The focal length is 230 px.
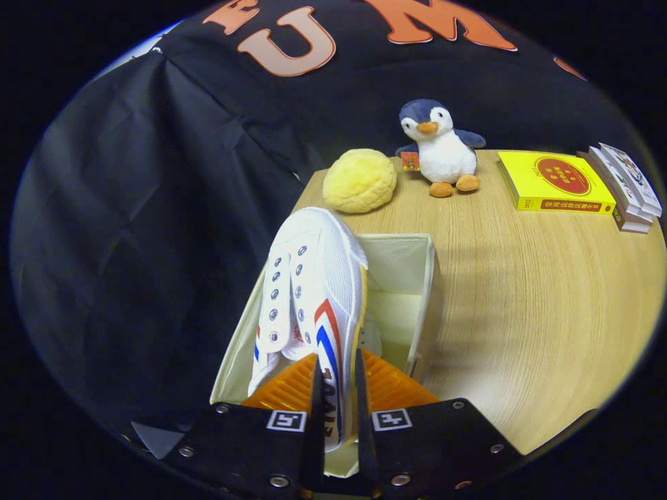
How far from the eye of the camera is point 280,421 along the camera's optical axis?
5.8 cm

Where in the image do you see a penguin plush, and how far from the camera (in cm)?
(440,149), 36.6 cm

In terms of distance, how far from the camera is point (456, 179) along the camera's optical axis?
39.1cm

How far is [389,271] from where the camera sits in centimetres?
28.0

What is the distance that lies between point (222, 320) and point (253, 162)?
0.797m

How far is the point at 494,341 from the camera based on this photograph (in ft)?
0.752

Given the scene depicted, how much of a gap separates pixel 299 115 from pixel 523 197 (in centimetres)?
78.3

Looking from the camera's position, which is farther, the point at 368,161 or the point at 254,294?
the point at 368,161

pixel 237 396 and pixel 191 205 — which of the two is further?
pixel 191 205

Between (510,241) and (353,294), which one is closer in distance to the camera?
(353,294)

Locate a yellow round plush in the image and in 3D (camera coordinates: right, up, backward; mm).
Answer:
[360,180], at (52, 156, -428)

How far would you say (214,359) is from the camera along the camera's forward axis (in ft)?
2.677

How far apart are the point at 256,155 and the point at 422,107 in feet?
2.413

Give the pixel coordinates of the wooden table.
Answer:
(546, 298)

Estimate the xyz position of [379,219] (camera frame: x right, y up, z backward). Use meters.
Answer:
(0.099, 0.077, -0.480)

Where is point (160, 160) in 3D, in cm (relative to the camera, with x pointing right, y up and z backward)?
(-64.5, 39.5, -60.5)

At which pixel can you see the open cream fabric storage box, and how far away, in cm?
[428, 292], 17.1 cm

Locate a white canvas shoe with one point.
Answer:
(310, 292)

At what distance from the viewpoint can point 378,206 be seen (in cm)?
47.4

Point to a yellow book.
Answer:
(554,182)

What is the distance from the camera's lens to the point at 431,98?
0.457 metres

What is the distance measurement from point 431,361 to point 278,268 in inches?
9.93

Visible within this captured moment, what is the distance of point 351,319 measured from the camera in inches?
5.07
